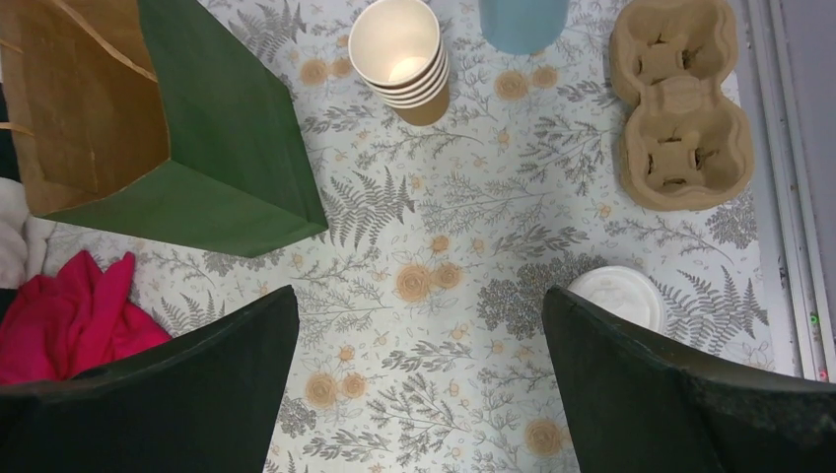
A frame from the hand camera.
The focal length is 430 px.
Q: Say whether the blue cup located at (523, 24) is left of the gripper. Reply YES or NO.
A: NO
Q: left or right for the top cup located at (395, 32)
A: left
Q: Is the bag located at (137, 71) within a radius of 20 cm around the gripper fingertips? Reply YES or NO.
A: NO
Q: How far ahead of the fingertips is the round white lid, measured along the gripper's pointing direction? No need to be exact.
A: about 15 cm
